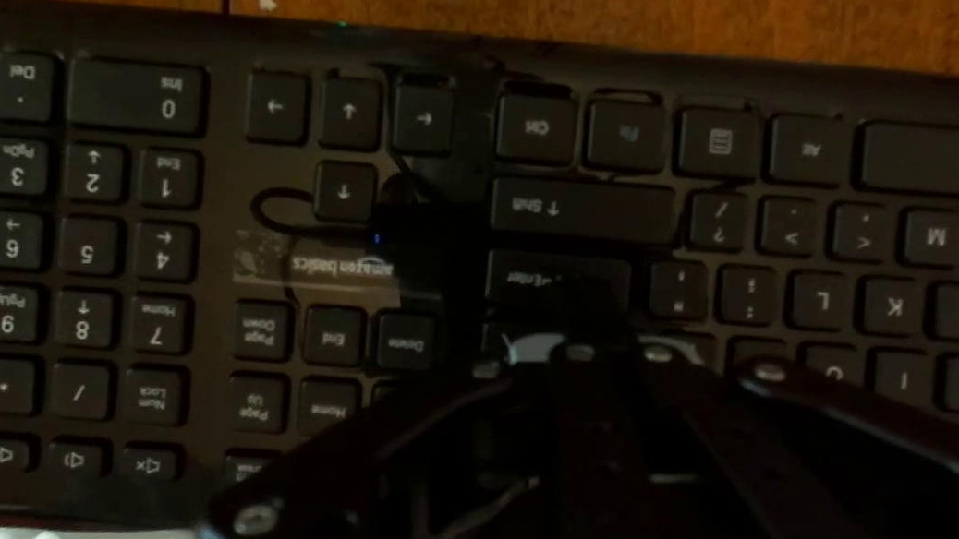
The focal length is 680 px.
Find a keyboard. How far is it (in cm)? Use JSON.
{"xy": [232, 217], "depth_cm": 17.7}
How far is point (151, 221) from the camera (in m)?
0.176
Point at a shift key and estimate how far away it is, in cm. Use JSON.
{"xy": [622, 212], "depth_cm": 17.6}
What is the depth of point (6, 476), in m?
0.179
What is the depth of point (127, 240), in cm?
17.8
